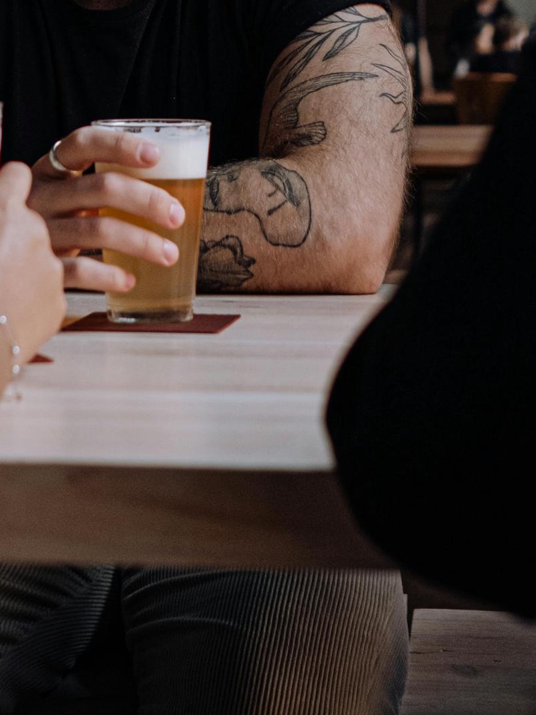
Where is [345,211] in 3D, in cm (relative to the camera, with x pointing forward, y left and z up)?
(134, -7, 13)

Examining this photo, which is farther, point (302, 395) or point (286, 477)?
point (302, 395)

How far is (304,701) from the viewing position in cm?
112

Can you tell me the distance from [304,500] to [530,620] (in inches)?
5.6

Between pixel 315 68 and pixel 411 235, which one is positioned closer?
pixel 315 68

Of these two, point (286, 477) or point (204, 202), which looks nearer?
point (286, 477)

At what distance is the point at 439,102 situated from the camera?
4.78m

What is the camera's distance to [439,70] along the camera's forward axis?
29.2ft

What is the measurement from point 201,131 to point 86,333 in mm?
176

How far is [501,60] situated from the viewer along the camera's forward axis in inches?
209

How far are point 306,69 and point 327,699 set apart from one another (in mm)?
672

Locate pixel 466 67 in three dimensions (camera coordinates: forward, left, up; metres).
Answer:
(5.75, -0.79, 1.15)

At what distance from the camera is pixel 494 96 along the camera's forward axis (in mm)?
4027

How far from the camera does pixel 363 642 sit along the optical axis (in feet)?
3.72

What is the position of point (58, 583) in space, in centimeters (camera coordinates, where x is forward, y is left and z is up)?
(123, 17, -18)

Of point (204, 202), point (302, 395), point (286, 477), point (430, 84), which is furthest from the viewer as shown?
point (430, 84)

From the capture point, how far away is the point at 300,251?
130 centimetres

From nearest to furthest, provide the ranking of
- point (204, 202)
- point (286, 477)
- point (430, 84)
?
point (286, 477), point (204, 202), point (430, 84)

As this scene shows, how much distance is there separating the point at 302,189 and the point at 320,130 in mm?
114

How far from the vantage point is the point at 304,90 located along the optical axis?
1482 millimetres

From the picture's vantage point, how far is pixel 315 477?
0.66 meters

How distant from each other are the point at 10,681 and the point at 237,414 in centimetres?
52

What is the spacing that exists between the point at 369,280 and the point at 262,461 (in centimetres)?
67
